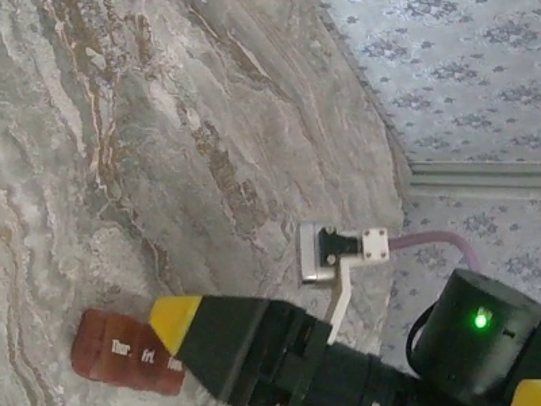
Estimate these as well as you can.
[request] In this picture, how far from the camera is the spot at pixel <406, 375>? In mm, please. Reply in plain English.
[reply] Along the camera's viewing axis, the spot at pixel <406, 375> is 321 millimeters out.
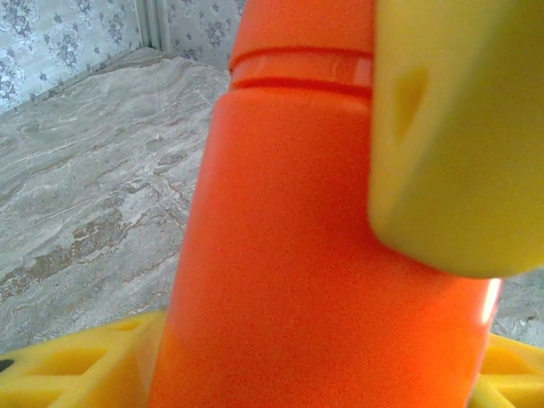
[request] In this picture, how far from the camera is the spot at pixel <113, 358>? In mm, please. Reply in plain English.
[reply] Along the camera's viewing axis, the spot at pixel <113, 358> is 63 millimeters out.
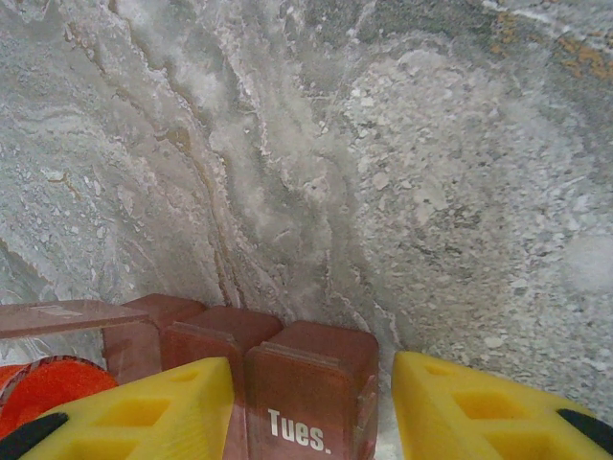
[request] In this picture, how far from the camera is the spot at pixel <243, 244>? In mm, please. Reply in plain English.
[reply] Along the camera's viewing axis, the spot at pixel <243, 244> is 113 millimeters out.
